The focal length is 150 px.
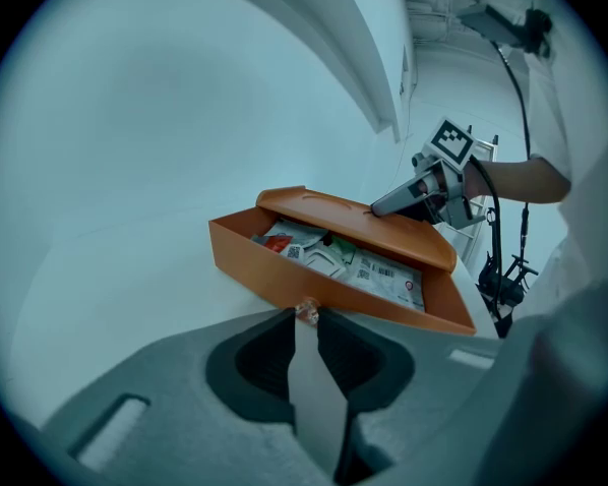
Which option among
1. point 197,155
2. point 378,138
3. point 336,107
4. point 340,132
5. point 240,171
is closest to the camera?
point 197,155

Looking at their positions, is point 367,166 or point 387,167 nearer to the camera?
point 367,166

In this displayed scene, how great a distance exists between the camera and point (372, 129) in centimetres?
102.8

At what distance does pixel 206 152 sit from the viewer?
28.4 cm

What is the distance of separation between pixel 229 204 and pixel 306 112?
0.43 meters

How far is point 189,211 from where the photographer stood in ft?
1.01

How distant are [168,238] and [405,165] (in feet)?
7.57

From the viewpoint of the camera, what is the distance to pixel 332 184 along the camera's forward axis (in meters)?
0.86

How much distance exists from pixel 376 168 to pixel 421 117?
1.10 metres

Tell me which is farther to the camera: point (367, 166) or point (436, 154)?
point (367, 166)

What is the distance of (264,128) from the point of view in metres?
0.37

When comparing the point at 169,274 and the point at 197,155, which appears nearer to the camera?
the point at 169,274

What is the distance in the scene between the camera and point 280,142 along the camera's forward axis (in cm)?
43.5

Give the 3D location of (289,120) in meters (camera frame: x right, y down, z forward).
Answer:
(-0.050, -0.398, 0.415)

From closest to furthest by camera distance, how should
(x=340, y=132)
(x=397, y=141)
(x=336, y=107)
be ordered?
(x=336, y=107), (x=340, y=132), (x=397, y=141)

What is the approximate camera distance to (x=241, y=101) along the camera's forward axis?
275 mm

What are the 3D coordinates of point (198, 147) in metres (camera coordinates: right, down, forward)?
(-0.233, -0.206, 0.265)

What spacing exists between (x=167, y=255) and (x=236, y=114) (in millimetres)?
348

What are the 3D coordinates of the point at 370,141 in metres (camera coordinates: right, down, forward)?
(0.565, -0.862, 1.092)

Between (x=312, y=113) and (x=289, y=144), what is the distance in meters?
0.18

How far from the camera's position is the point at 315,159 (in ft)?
2.04

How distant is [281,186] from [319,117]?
339 mm

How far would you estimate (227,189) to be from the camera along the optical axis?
14.74 inches
